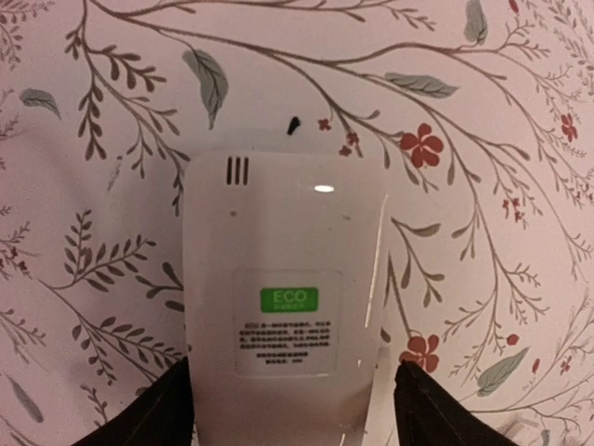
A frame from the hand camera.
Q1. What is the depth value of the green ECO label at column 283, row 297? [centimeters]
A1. Approx. 7.9 centimeters

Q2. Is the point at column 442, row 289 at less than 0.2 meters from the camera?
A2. Yes

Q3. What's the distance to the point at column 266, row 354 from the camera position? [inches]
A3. Approx. 3.1 inches

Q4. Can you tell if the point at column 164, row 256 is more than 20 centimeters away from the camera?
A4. No

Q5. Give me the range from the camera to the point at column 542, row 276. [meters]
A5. Approx. 0.110 meters

